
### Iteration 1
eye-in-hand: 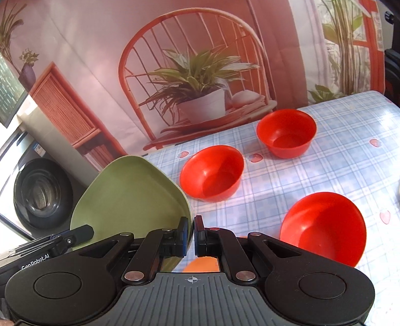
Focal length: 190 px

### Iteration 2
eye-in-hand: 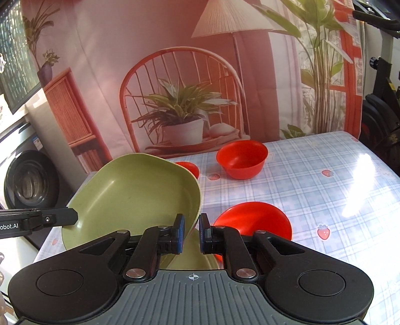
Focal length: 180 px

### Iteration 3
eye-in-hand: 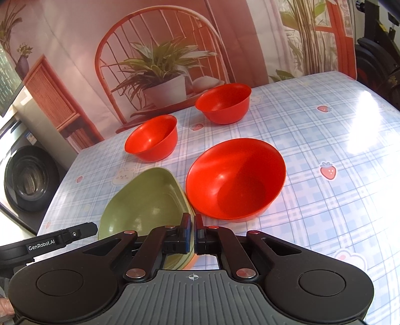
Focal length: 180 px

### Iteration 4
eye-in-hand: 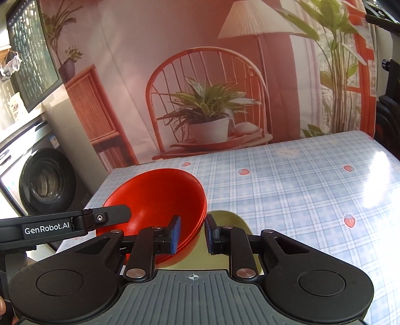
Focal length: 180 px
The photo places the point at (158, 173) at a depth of 19.6 cm.
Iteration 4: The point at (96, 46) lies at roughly 48.6 cm from the camera.
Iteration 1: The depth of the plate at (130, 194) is 19.4 cm.
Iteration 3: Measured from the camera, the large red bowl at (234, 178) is 25.8 cm away.
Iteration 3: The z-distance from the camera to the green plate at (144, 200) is 21.5 cm.
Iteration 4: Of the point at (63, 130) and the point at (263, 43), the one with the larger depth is the point at (63, 130).
